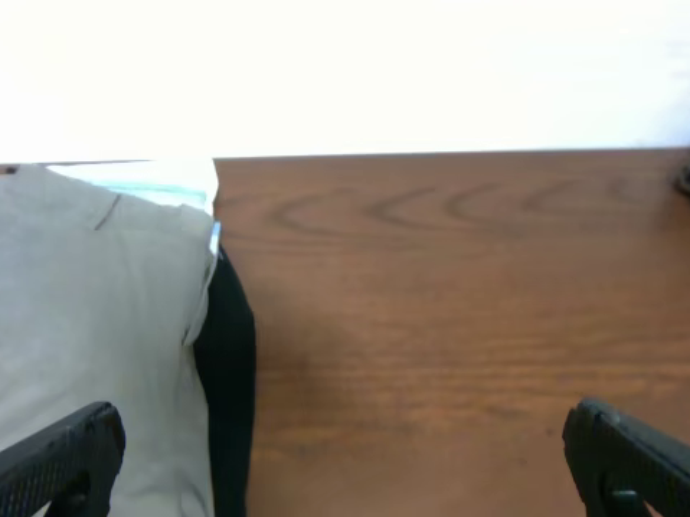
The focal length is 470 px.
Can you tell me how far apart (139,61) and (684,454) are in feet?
1.673

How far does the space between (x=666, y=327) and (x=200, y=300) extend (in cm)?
45.8

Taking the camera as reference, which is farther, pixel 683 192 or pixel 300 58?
pixel 683 192

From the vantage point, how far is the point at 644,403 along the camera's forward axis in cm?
41.1

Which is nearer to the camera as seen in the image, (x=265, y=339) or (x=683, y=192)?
(x=265, y=339)

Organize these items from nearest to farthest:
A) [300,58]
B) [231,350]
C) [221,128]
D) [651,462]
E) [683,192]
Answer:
[651,462] → [231,350] → [300,58] → [221,128] → [683,192]

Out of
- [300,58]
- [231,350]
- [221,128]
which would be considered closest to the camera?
[231,350]

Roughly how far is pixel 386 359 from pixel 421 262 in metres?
0.124

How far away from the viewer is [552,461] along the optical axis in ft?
1.210

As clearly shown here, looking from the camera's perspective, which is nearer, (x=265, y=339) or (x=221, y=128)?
(x=265, y=339)

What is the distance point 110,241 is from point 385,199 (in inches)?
11.56

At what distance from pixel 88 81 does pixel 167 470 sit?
1.233 feet

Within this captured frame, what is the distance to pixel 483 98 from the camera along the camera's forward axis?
56.8 cm

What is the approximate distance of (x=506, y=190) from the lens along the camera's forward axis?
23.10 inches

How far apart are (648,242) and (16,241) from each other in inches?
26.45

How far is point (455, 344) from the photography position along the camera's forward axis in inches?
16.94

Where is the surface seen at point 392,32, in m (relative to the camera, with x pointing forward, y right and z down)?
(0.482, 0.049, -0.234)

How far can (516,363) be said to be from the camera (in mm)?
424

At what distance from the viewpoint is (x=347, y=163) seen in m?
0.583

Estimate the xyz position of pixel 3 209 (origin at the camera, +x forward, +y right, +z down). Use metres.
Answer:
(0.432, -0.318, -0.046)

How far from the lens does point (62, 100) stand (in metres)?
0.467

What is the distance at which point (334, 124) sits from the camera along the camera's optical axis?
55.2 centimetres

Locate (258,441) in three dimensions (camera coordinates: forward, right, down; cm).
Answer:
(35.2, -6.5, 13.8)
